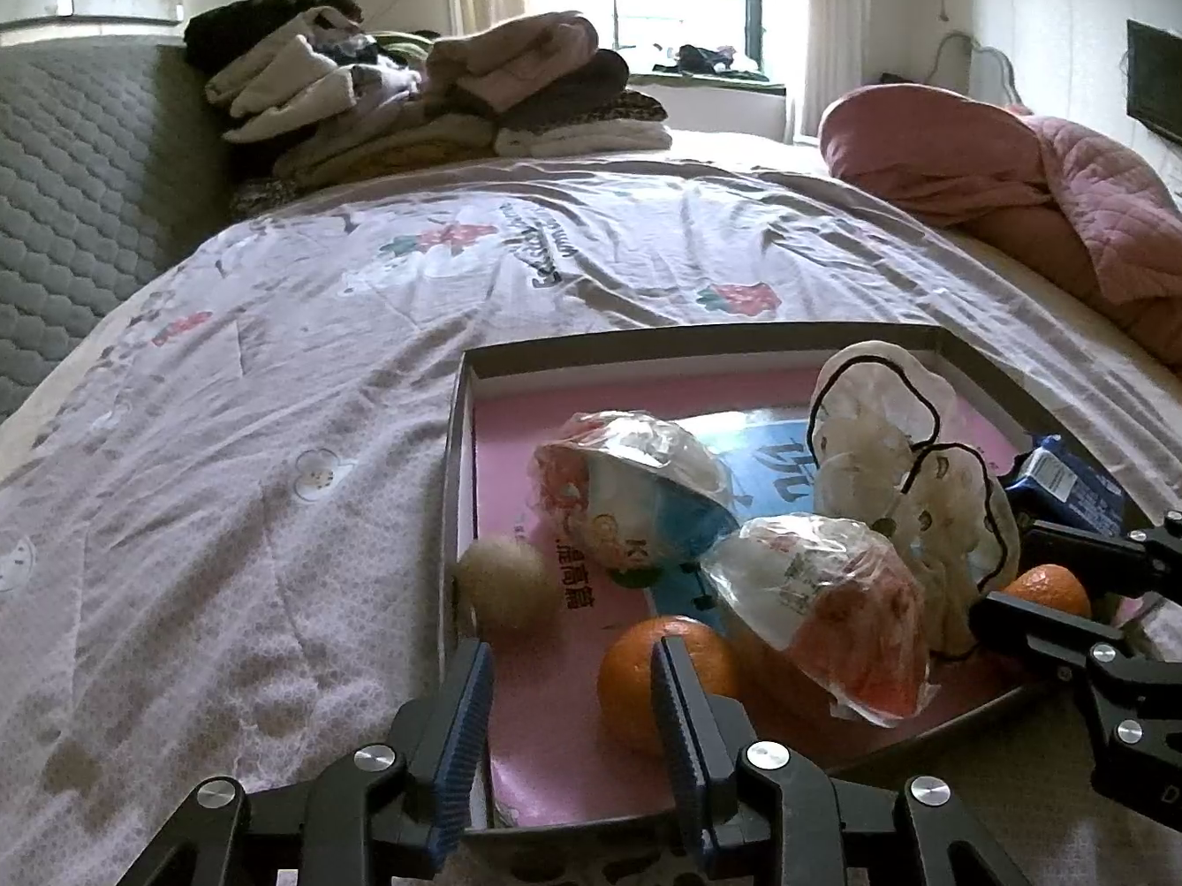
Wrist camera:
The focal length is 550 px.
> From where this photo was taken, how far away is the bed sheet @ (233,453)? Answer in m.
0.249 m
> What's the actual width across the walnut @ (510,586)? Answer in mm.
27 mm
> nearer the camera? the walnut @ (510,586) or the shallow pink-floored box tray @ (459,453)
The walnut
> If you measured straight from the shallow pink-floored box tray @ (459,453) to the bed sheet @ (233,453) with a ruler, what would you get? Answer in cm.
14.1 cm
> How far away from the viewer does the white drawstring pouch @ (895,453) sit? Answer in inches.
6.2 in
